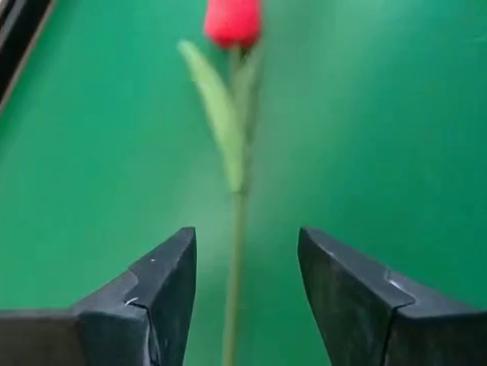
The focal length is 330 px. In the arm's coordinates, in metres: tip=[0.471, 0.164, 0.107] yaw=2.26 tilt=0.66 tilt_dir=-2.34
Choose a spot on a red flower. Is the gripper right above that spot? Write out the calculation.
Red flower: at (232, 16)
Spot straight below the gripper: (248, 265)
Gap right in the picture: about -0.006 m
Gap up in the picture: about 0.168 m
Picture right, in the arm's axes = (cos(yaw), sin(yaw)) = (cos(2.26), sin(2.26)) = (-0.636, 0.772)
Picture up, in the arm's axes = (-sin(yaw), cos(yaw)) = (-0.772, -0.636)
Move = gap right * picture right + gap up * picture up = -0.006 * (-0.636, 0.772) + 0.168 * (-0.772, -0.636) = (-0.126, -0.111) m
Target = tip + move = (0.471, 0.164) + (-0.126, -0.111) = (0.345, 0.053) m
Length of the move = sqrt((-0.126)^2 + (-0.111)^2) = 0.168 m
Lined up (within 0.02 m)? 0.168 >= 0.02, so no
